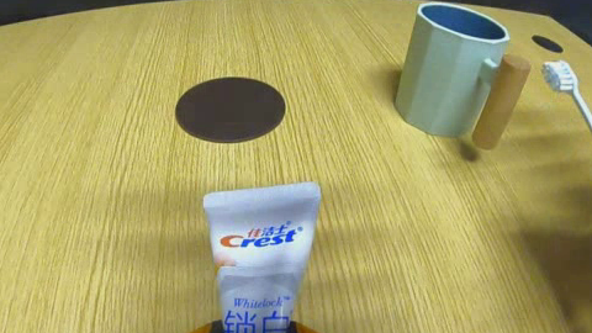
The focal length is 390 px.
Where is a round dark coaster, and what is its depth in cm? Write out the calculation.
Pixel: (230, 106)
Opposite edges: (175, 109), (284, 109)
Span in the image = 284 − 175 = 109 px
Physical span ≈ 9.6 cm
Depth = focal length × physical span ÷ span in the image = 390 × 9.6 ÷ 109 = 34.3 cm
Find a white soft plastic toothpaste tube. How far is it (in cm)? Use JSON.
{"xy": [262, 217], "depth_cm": 12.6}
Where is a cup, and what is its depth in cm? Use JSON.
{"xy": [459, 88], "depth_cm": 28.0}
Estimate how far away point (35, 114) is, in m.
0.339
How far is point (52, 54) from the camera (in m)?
0.435
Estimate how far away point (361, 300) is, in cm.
20.8
